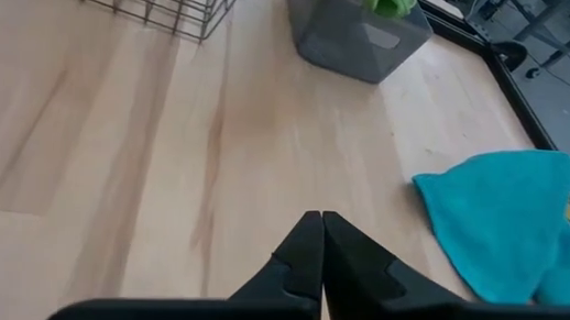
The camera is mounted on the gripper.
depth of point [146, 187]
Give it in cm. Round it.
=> 23
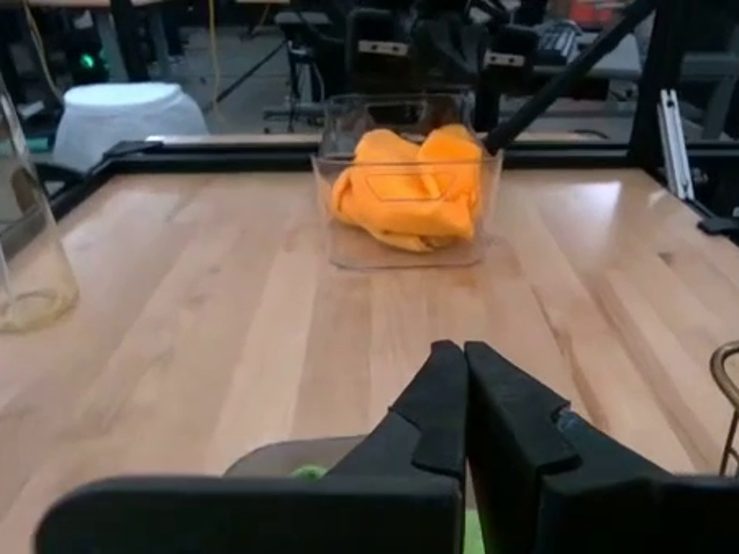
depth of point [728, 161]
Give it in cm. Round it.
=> 72
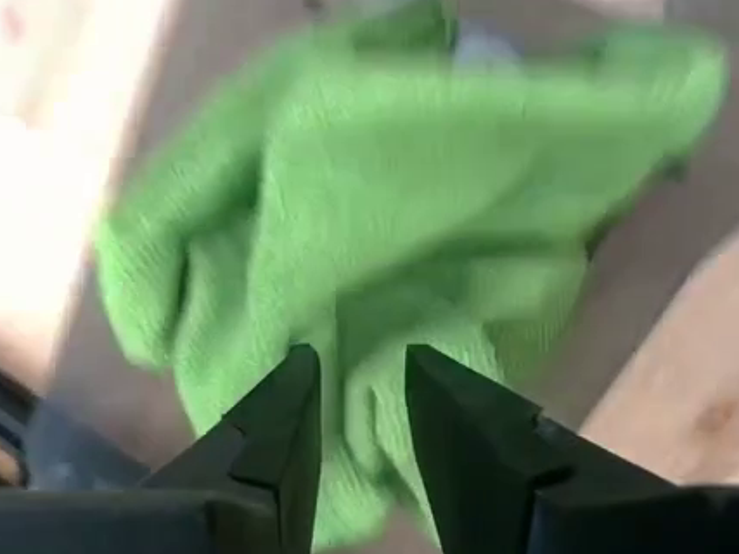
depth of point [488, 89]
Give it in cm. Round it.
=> 12
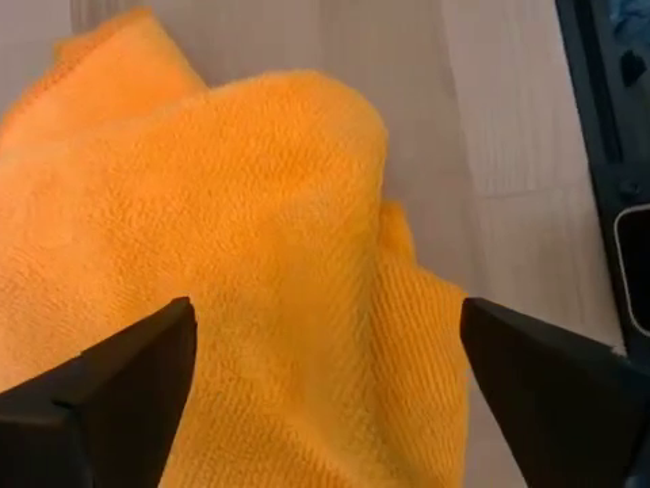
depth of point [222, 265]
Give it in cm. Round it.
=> 12
